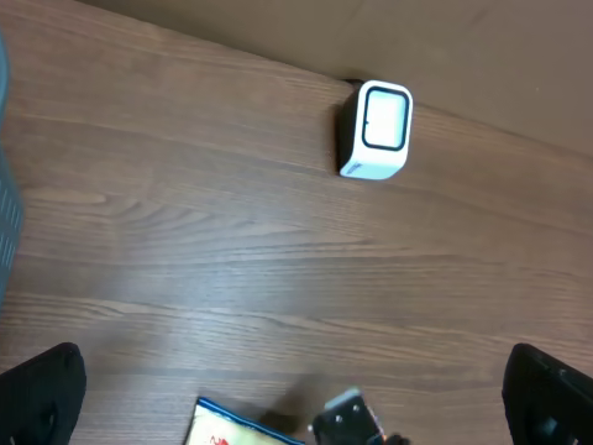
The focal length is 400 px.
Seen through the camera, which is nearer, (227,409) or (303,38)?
(227,409)

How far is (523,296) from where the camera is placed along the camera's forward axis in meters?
0.709

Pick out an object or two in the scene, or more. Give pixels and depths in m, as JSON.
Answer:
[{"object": "tabletop", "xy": [198, 247], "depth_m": 0.505}]

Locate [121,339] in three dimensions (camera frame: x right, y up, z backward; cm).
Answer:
(-19.9, -13.3, -45.0)

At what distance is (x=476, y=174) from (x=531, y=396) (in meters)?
0.704

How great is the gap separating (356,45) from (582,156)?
60.9cm

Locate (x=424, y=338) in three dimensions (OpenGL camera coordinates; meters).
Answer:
(0.193, -0.175, -0.610)

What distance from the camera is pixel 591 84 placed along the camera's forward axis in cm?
63.5

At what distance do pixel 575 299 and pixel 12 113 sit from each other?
946mm

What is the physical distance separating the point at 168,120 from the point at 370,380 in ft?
1.467

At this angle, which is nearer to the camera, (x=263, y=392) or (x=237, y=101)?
(x=263, y=392)

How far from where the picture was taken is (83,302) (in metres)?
0.442

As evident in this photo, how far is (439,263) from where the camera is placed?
0.650m

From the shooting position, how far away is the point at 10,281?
1.373 feet

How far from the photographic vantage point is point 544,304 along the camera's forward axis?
28.53 inches

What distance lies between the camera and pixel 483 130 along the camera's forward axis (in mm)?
755

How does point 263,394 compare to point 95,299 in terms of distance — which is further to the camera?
point 263,394

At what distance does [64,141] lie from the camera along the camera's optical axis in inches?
18.43
